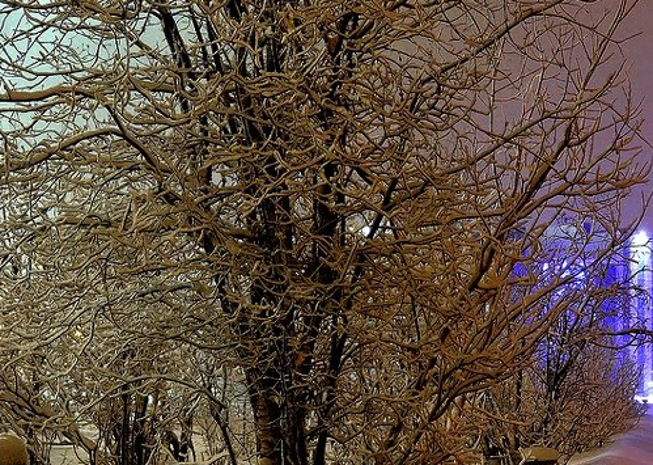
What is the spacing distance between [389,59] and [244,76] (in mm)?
731

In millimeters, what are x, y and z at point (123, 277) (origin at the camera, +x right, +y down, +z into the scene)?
(-891, 194, 4092)

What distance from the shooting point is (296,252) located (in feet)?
14.2

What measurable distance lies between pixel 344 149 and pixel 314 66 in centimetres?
40

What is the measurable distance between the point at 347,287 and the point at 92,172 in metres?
1.33

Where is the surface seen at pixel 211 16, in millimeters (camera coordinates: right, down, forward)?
(-494, -924, 3985)

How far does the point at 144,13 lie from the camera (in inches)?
177

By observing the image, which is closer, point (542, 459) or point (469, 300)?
point (469, 300)

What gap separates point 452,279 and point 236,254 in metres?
1.08

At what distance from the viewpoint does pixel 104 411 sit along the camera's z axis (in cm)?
798

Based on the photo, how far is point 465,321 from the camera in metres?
4.47

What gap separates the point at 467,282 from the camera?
4507mm

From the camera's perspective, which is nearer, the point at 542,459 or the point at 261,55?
the point at 261,55

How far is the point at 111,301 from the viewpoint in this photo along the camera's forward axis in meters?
4.18

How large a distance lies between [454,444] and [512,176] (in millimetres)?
1434

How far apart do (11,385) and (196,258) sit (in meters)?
4.02

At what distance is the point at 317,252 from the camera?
4463 millimetres

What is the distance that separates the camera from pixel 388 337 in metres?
4.49

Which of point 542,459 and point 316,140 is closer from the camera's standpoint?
point 316,140

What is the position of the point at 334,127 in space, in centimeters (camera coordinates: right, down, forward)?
(3, -47, 422)

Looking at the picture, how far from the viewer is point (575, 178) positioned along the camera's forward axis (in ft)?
15.4
